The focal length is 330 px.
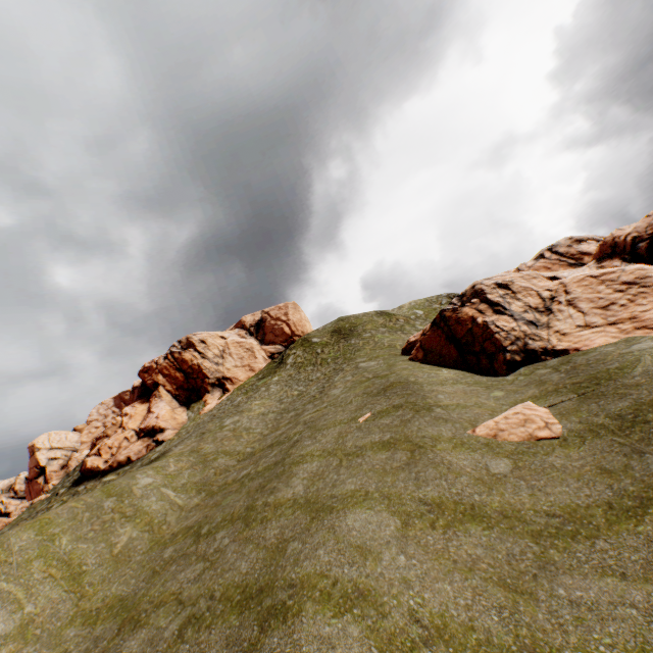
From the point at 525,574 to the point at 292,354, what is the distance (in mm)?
36183

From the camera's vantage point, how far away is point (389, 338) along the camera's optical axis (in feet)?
118

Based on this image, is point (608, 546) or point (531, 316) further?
point (531, 316)

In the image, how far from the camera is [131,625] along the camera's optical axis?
1003 centimetres

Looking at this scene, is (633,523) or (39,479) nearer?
(633,523)

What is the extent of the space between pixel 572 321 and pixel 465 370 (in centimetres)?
618

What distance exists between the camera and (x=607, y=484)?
8273 millimetres

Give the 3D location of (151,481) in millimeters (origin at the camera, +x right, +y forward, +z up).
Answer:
(-10476, 19547, -9254)

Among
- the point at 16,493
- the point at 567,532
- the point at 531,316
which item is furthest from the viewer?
the point at 16,493

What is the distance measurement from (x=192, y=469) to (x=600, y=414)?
852 inches

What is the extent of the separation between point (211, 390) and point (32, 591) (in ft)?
105

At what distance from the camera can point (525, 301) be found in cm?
2086

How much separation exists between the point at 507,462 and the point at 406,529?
13.6 feet

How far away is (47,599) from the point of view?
479 inches

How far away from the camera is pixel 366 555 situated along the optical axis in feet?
27.4

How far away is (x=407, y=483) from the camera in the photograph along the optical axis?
10.8 meters

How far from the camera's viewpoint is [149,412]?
41.3 metres

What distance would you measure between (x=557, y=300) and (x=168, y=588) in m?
23.6

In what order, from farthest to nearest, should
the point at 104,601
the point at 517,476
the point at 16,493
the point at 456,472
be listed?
the point at 16,493 > the point at 104,601 > the point at 456,472 > the point at 517,476

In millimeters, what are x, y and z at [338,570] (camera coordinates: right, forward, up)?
(290, 8070, -6040)

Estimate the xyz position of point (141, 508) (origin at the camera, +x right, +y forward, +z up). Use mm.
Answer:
(-9624, 16969, -9465)

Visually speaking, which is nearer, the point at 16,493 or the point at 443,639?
the point at 443,639

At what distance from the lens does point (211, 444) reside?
80.4 feet
